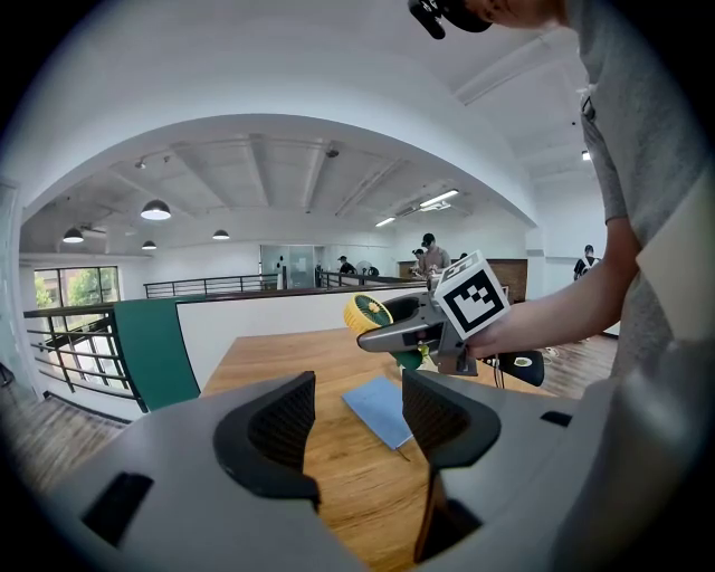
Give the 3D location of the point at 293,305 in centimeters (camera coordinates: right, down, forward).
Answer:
(-35.3, 10.4, 90.7)

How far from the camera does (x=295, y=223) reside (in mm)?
5650

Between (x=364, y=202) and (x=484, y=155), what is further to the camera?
(x=364, y=202)

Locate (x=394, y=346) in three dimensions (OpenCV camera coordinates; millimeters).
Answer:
(48, 75, 200)

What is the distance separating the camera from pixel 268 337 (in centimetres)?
83.4

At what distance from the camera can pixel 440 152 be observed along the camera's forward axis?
4.110 feet

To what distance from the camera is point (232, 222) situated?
488.7 cm

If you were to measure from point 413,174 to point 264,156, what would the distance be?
3.501m

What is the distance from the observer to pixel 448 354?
0.611ft

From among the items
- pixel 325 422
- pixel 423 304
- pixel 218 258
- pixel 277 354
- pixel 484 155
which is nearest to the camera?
pixel 423 304

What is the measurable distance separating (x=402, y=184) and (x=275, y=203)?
430.3 cm

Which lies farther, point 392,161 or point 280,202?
point 280,202

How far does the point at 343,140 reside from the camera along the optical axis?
1.103 meters

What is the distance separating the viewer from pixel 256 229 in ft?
17.124

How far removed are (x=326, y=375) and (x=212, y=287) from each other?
6646 mm

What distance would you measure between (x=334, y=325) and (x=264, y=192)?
5.181m

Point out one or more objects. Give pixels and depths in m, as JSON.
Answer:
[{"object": "notebook", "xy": [380, 408], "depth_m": 0.384}]

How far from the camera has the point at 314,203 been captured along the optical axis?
5.553 m
